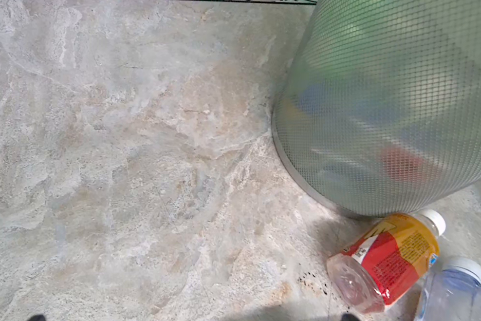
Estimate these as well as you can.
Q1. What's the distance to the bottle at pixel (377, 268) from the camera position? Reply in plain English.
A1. Depth: 30.1 cm.

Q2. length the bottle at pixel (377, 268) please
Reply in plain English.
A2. Approximately 13.9 cm.

